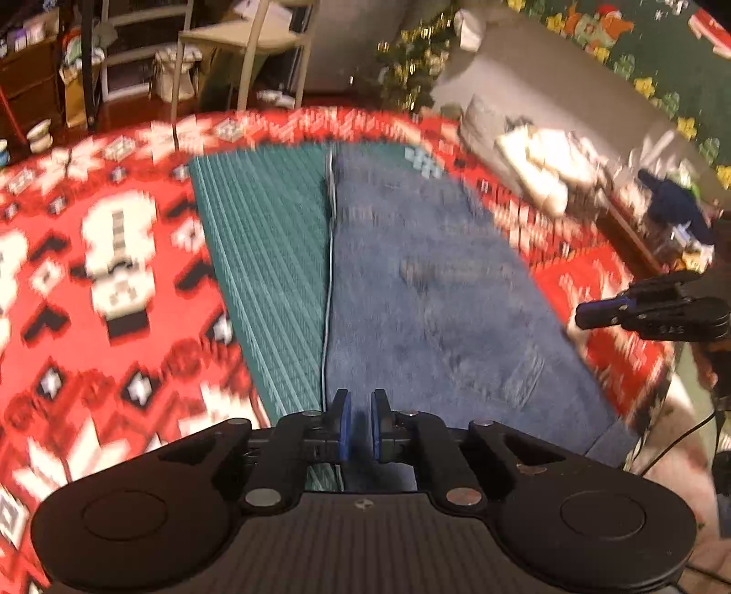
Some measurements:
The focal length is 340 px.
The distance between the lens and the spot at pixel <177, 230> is 22.8 centimetres.
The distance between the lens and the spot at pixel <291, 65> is 119.6 centimetres.
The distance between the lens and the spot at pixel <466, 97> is 126.2 centimetres.
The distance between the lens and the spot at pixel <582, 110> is 86.8 centimetres.
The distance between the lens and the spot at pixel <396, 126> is 43.0 centimetres.
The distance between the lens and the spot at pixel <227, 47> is 69.8 centimetres.
